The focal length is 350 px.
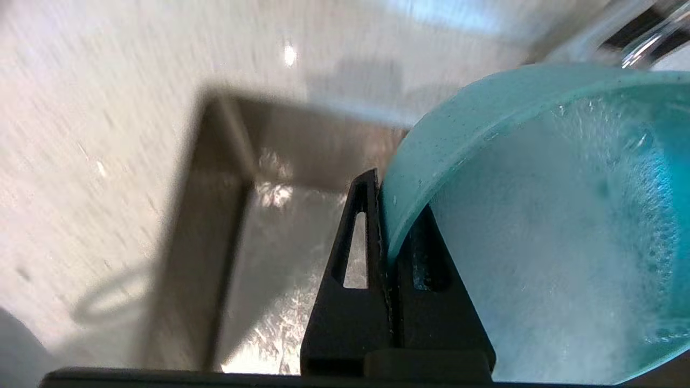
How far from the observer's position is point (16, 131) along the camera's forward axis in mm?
195

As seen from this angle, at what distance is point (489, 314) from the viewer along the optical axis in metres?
0.145

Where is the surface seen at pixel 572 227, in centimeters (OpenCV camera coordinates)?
(9.3, 1.2, 14.1)

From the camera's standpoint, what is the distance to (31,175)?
0.192 metres

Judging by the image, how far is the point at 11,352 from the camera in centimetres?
16.8

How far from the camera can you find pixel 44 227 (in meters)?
0.189

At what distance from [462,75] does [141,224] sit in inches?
9.39

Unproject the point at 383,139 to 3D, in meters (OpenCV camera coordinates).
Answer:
(0.028, -0.044, 0.263)

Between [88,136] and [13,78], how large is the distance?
52mm

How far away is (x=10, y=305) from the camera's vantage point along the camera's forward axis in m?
0.180

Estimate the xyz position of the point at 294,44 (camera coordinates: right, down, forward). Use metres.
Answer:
(-0.035, -0.104, 0.236)

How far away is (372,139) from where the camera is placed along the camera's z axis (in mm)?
264

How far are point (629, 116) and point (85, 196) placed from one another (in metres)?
0.258

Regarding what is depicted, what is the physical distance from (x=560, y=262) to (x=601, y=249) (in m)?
0.016

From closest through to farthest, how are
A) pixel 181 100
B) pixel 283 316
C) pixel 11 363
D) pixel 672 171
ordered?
1. pixel 672 171
2. pixel 11 363
3. pixel 181 100
4. pixel 283 316

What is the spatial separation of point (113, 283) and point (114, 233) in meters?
0.028

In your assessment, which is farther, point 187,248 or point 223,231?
point 223,231

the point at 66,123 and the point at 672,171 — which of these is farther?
the point at 66,123

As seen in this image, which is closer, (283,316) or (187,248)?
(187,248)

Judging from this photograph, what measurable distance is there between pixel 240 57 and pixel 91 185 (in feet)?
0.388

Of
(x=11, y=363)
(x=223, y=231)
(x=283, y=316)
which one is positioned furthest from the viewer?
(x=283, y=316)

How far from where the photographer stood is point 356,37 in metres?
0.246

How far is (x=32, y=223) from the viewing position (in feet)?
0.618
